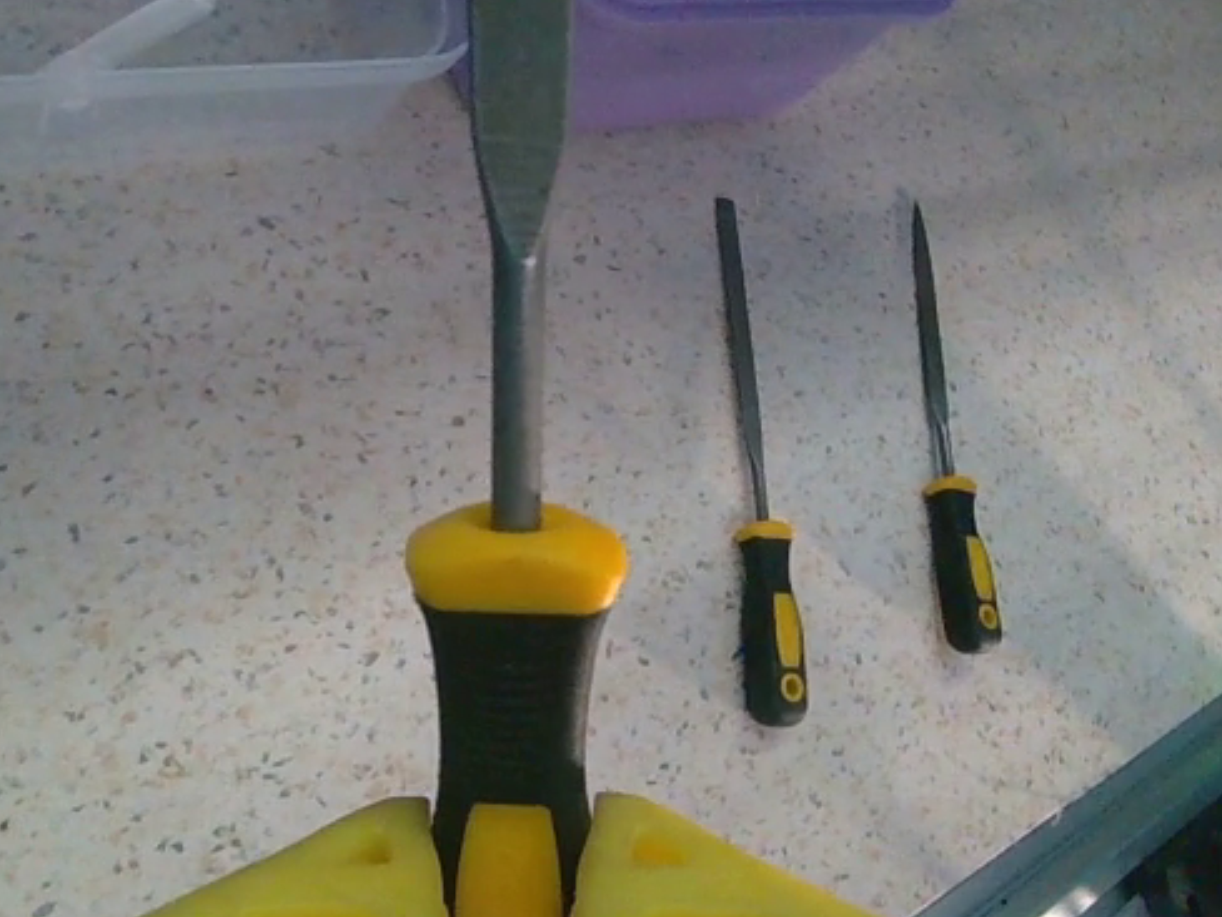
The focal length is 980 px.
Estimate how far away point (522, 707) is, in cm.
7.4
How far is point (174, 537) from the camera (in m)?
0.234
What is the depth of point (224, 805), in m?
0.225
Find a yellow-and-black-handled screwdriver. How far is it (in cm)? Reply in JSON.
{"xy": [772, 617], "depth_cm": 28.8}
